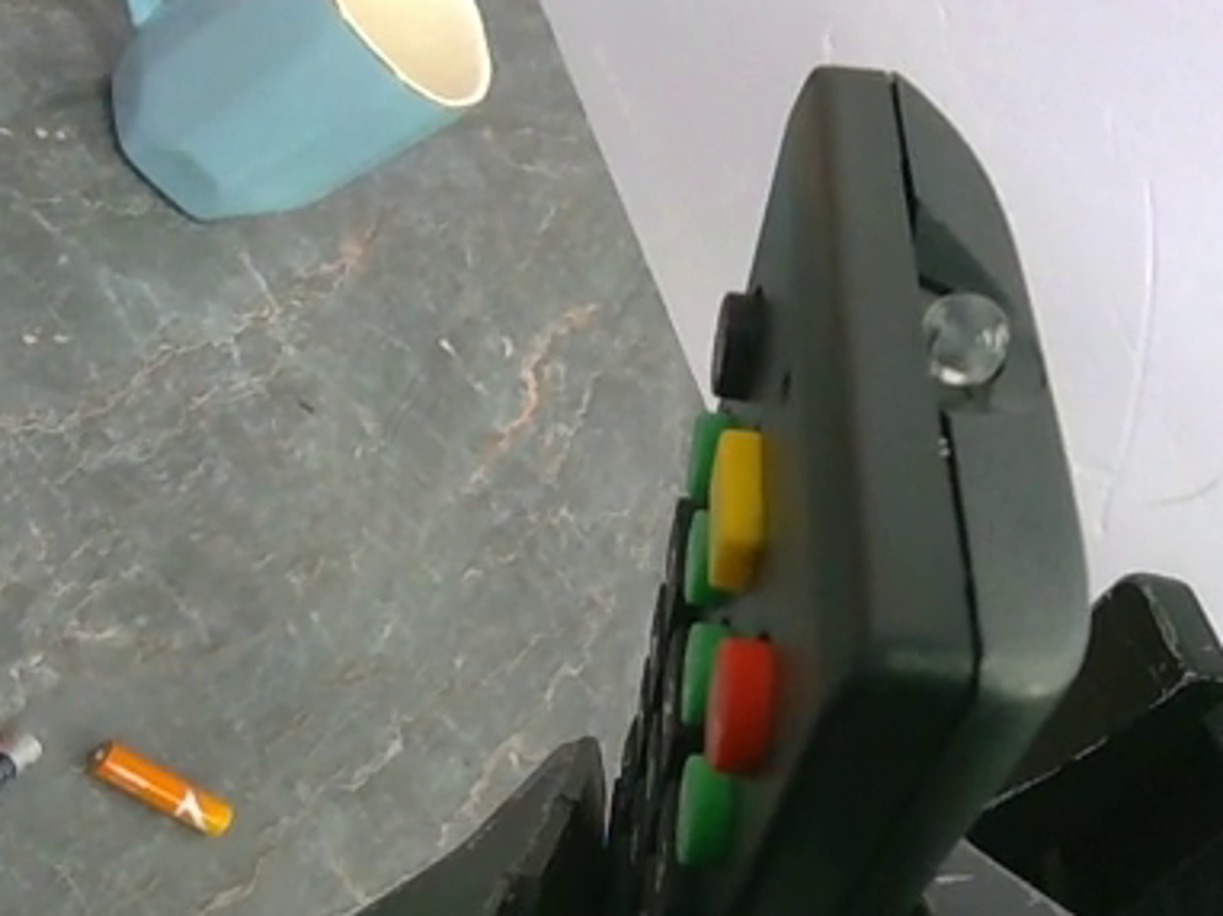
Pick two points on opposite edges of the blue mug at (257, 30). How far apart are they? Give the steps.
Real span ≈ 11.5 cm
Edge pixels: (128, 32), (483, 27)
Span in the image = √((483 − 128)² + (32 − 27)²) = 355 px
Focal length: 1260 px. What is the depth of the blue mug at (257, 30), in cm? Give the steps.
Depth = focal length × real span ÷ span in the image = 1260 × 11.5 ÷ 355 = 40.8 cm
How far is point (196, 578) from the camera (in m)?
0.40
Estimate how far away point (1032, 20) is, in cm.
68.3
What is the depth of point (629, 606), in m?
0.62
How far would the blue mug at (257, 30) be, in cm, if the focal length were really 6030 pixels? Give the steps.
Depth = focal length × real span ÷ span in the image = 6030 × 11.5 ÷ 355 = 195.3 cm
